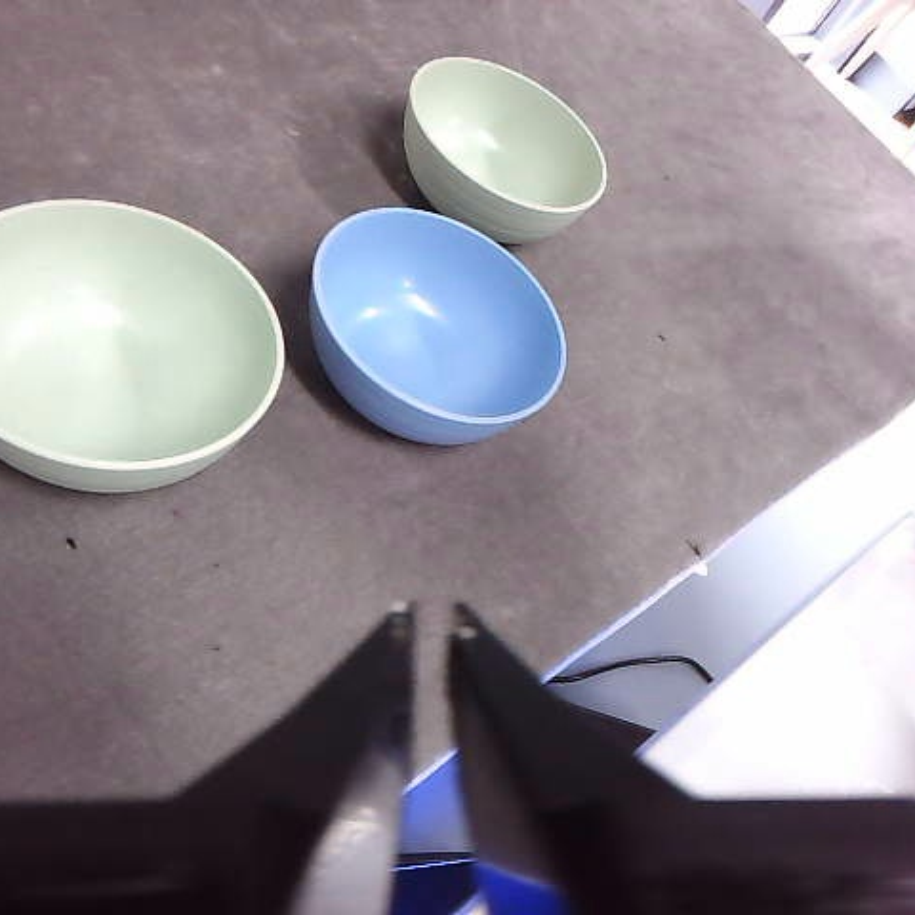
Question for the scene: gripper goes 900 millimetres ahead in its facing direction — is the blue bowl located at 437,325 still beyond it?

No.

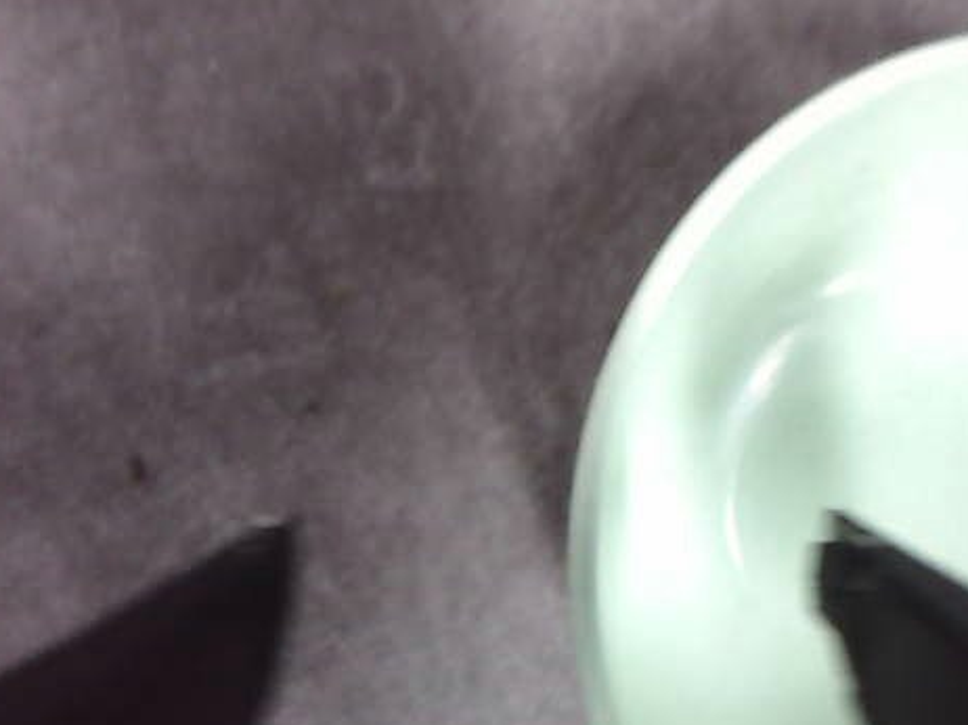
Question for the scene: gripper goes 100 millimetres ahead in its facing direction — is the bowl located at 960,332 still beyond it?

No.

